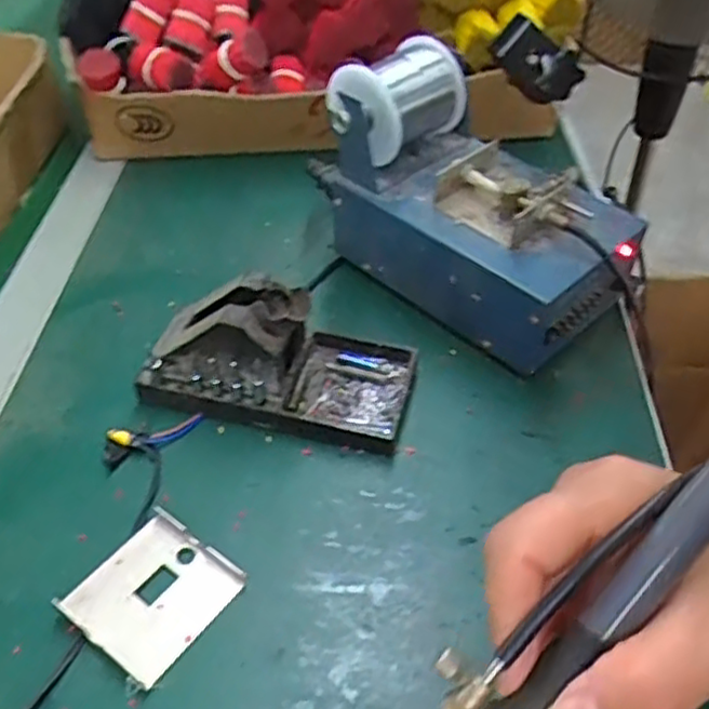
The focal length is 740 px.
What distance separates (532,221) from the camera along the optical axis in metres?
0.47

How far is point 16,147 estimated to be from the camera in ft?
2.04

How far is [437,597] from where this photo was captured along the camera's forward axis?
373 millimetres

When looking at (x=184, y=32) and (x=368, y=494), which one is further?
(x=184, y=32)

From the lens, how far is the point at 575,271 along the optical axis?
1.458 ft

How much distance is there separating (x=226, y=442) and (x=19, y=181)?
354 millimetres

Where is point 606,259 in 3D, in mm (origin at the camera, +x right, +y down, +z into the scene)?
(157, -59, 457)

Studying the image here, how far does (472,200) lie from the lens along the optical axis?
501mm

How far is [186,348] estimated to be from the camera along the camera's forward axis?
43.9 centimetres

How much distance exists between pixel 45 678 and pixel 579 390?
1.148 ft

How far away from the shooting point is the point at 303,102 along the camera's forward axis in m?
0.64

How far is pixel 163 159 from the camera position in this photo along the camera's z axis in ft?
2.25

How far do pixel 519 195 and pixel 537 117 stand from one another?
0.827 ft

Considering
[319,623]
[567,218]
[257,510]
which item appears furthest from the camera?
[567,218]

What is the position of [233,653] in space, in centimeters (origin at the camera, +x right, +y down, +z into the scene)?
(-5.8, 14.3, 35.2)

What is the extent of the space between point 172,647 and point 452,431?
0.20 metres

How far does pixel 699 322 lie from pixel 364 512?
600mm

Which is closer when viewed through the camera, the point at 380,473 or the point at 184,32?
the point at 380,473

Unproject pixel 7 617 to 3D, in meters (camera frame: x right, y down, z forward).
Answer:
(-0.173, 0.131, 0.366)

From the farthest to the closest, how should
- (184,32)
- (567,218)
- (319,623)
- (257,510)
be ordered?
1. (184,32)
2. (567,218)
3. (257,510)
4. (319,623)

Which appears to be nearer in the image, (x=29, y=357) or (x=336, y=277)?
(x=29, y=357)

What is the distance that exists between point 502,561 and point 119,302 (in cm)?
40.3

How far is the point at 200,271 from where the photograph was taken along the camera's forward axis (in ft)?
1.86
